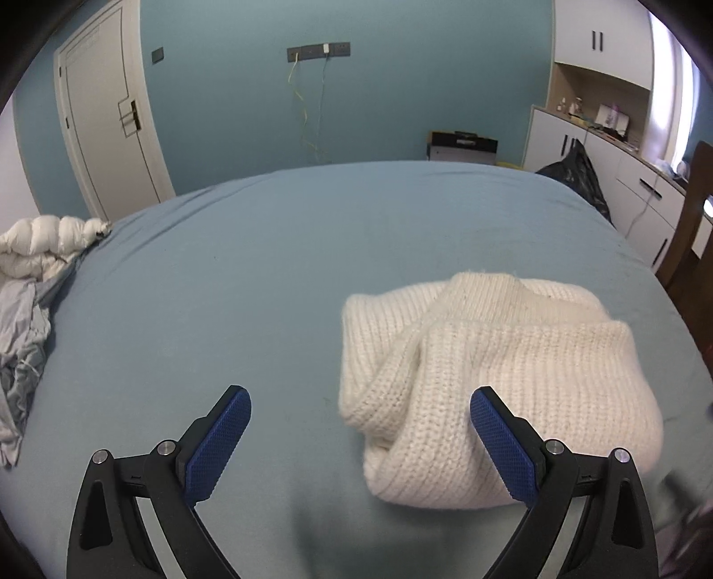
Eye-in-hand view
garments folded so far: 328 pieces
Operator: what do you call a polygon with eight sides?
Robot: an octagon
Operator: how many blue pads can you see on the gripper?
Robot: there are two blue pads.
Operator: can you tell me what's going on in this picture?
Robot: a robot gripper with two blue-padded fingers is over a bed with a blue-grey sheet, where a folded cream knit garment is lying, with a white door and cabinets in the background.
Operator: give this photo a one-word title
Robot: bedroom
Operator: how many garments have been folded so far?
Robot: 328 pieces
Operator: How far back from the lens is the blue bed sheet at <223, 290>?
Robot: That's 34.8 centimetres.
